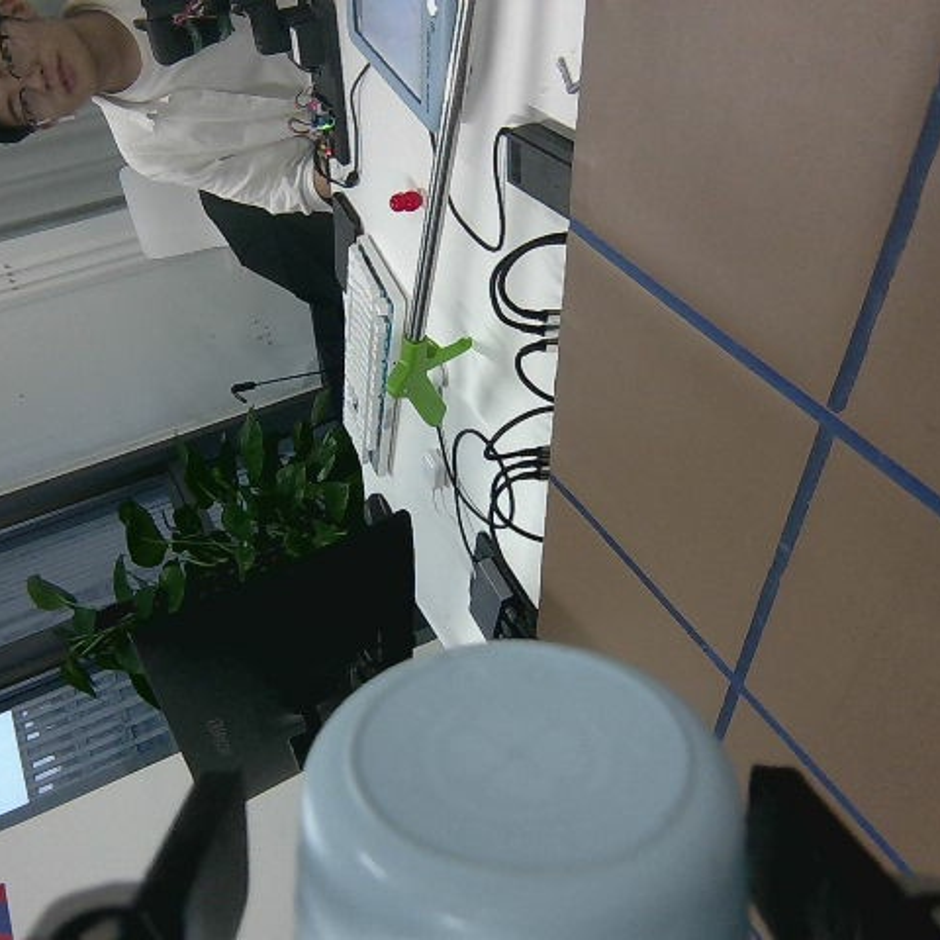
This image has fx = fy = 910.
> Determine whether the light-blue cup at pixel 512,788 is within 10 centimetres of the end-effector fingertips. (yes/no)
Yes
